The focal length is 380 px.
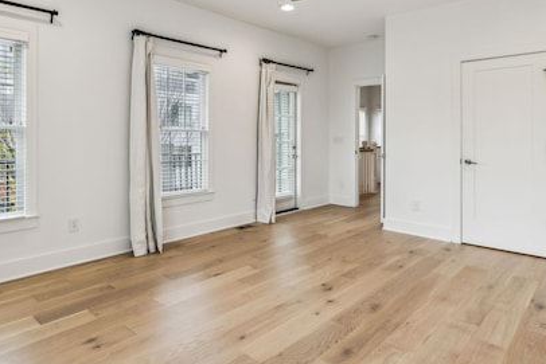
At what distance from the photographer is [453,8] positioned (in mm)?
4346

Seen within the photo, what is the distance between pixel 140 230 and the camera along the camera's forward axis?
3949 millimetres

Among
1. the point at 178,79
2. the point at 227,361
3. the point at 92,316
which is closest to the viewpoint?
the point at 227,361

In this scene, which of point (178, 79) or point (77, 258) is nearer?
point (77, 258)

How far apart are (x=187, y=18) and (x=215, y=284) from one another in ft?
10.00

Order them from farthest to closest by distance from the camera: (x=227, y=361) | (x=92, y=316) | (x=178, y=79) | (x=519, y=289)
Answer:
(x=178, y=79) → (x=519, y=289) → (x=92, y=316) → (x=227, y=361)

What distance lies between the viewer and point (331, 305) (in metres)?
2.90

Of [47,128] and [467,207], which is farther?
[467,207]

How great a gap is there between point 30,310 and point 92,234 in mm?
1131

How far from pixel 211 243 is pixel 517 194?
131 inches

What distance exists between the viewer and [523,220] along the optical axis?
13.7 feet

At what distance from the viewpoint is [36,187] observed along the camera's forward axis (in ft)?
10.9

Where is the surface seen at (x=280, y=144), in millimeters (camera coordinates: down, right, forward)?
(-619, 105, 6094)

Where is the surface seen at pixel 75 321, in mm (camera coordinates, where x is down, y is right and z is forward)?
(917, -1313, 2587)

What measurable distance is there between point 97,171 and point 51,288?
1.15m

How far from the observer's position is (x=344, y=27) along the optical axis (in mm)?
5363

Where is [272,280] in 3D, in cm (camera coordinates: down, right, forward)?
(82, -2, 337)

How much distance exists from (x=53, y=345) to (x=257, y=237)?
8.88 feet

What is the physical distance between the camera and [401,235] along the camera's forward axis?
16.0 feet

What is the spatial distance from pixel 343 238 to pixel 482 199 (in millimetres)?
1585

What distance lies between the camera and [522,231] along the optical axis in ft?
13.8

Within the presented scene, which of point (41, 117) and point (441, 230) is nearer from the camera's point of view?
point (41, 117)

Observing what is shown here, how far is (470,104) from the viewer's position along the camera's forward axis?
436 cm
